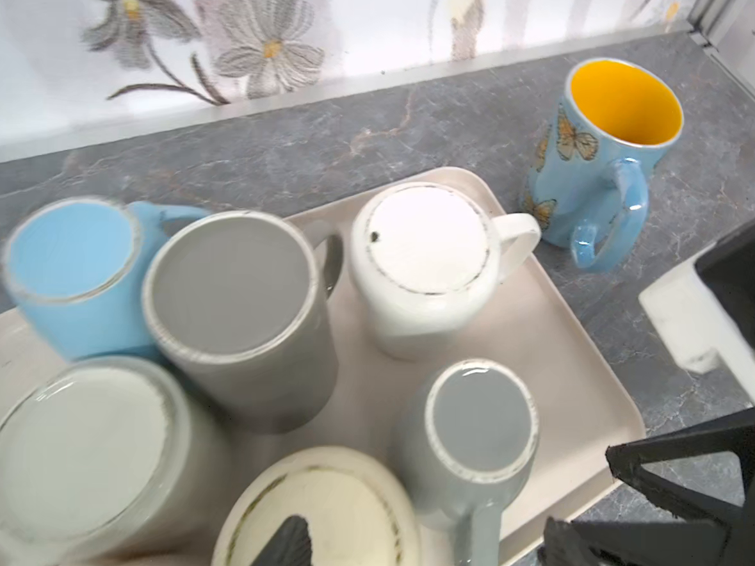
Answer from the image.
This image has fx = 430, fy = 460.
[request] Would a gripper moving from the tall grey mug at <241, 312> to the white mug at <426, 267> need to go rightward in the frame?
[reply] Yes.
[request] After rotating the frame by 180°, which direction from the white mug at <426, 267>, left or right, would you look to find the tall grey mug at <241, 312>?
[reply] Right.
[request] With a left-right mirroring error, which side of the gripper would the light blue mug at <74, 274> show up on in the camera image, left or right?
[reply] Right.
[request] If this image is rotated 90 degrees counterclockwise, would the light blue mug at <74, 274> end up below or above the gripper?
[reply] Below.
